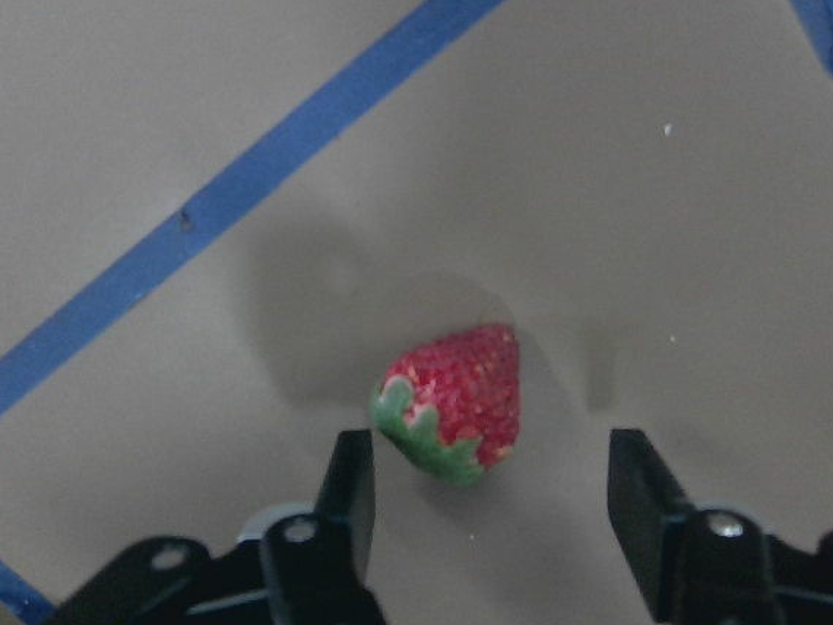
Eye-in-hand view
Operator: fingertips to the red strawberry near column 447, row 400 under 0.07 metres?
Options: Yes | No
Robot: Yes
